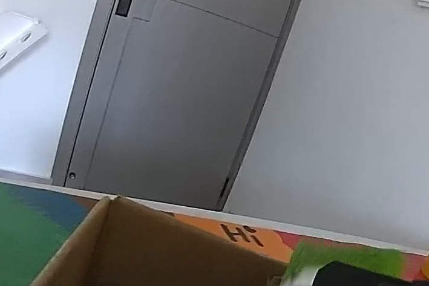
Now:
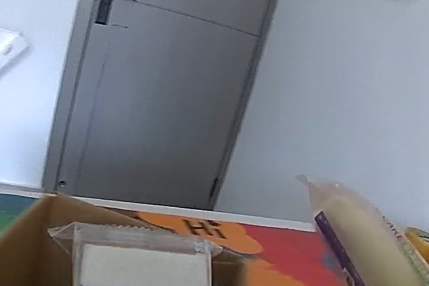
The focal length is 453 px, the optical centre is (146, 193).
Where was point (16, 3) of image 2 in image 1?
out of view
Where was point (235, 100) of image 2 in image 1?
[250, 101]
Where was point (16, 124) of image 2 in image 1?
[28, 113]
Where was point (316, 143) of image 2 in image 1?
[333, 149]
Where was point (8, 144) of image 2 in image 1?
[20, 132]
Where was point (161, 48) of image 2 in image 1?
[181, 44]
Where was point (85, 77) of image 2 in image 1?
[101, 68]
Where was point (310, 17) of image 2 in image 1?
[332, 22]
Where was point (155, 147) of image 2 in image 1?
[168, 144]
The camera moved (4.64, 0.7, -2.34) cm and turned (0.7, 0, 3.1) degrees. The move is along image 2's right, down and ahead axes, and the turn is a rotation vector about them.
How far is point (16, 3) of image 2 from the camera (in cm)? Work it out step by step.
In image 1: out of view, so can't triangulate
Depth ≈ 165.9 cm
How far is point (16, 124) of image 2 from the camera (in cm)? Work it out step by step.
In image 1: (28, 113)
Lens distortion: too large to triangulate
Depth ≈ 187.1 cm
